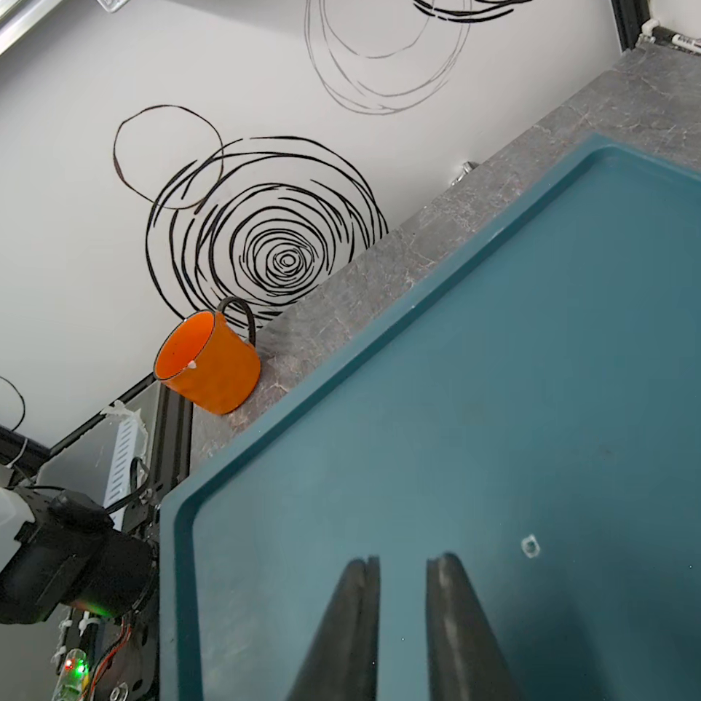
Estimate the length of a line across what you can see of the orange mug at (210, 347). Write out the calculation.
True size ≈ 11.1 cm
Edge pixels: (180, 324), (257, 382)
Size in the image = √((257 - 180)² + (382 - 324)²) = 96 px
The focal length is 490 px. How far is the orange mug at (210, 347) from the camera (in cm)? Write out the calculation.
Depth = focal length · true size / size in the image = 490 · 11.1 / 96 = 56.7 cm
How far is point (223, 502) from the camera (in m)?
0.16
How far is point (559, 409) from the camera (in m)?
0.13
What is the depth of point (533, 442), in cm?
12.7
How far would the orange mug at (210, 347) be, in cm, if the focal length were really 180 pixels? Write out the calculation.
Depth = focal length · true size / size in the image = 180 · 11.1 / 96 = 20.8 cm
